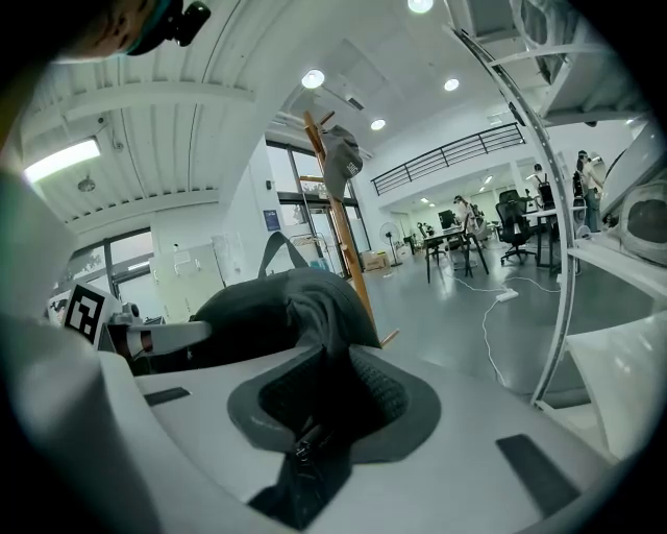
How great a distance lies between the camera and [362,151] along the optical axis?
17.128 ft

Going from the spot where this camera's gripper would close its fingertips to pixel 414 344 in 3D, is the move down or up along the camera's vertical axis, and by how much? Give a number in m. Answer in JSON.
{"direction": "down", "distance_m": 0.597}

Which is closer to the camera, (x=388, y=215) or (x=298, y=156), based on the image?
(x=298, y=156)

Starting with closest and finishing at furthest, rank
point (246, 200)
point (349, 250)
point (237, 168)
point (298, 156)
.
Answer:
1. point (349, 250)
2. point (237, 168)
3. point (246, 200)
4. point (298, 156)

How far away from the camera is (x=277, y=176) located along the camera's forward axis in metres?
3.437

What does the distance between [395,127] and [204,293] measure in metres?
6.923

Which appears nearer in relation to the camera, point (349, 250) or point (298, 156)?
point (349, 250)

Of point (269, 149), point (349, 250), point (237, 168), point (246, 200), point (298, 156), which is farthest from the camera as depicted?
point (298, 156)

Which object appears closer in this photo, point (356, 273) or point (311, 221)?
point (356, 273)

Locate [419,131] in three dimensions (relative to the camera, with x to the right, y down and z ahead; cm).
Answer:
(293.1, -472.1, 404.4)

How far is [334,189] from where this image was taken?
1.428 ft

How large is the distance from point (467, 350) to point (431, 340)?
0.315 m

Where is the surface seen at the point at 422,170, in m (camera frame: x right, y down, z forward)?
(3.014, -3.354, 4.490)

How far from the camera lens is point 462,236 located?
220.5cm

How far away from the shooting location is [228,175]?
1830mm

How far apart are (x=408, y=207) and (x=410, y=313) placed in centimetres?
526.7

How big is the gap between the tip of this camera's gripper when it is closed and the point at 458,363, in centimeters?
122.4

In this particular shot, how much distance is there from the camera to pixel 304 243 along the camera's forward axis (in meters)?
3.557

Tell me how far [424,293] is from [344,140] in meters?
2.259

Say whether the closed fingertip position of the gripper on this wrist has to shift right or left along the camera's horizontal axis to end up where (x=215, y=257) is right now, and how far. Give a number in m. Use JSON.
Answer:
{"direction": "left", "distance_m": 1.665}

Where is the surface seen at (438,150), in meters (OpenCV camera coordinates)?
(3.437, -3.906, 3.950)

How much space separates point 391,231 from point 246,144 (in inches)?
174.89

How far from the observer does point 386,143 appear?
4965 mm

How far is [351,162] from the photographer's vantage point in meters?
0.413

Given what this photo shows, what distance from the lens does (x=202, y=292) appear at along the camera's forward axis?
1697mm

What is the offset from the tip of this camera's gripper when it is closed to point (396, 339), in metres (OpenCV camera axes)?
(0.585, 0.618, 1.241)

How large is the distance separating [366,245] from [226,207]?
446.8 centimetres
